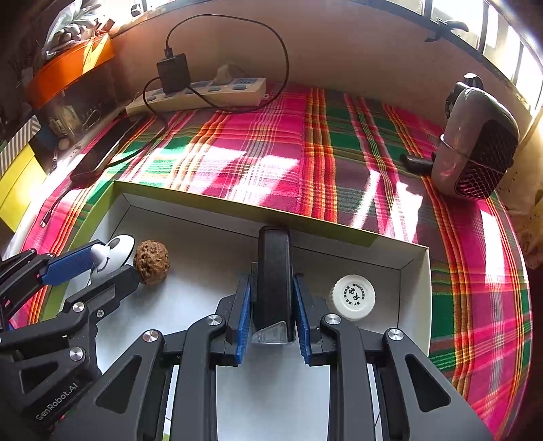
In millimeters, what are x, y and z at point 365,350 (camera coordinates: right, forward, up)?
(36, 62, -46)

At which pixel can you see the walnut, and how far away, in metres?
(151, 261), 0.113 metres

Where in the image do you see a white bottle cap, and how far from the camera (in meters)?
[354,297], 0.104 meters

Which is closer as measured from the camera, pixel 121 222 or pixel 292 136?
pixel 121 222

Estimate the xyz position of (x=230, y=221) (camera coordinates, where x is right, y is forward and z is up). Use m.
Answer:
(-0.026, 0.136, 0.004)

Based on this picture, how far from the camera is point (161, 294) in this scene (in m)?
0.12

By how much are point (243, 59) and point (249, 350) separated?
0.43 meters

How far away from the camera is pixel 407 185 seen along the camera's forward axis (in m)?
0.18

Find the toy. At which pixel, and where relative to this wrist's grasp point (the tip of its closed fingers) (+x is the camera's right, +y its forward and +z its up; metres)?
[117, 253], offset (-0.093, -0.029, 0.021)

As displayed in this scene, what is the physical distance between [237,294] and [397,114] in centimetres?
38.9

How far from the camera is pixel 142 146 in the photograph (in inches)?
8.82

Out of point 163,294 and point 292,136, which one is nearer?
point 163,294

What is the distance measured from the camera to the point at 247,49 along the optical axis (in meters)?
0.28

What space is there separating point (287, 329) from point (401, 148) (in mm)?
260

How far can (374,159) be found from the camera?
0.20 m

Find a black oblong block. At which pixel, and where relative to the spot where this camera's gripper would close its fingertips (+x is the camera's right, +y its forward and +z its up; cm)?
[274,268], offset (0.1, -2.4, 1.6)

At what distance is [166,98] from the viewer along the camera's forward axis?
0.863 feet

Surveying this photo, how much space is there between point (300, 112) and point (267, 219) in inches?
8.13

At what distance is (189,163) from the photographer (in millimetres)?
192

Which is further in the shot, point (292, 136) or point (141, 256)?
point (292, 136)

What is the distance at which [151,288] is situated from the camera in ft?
0.41
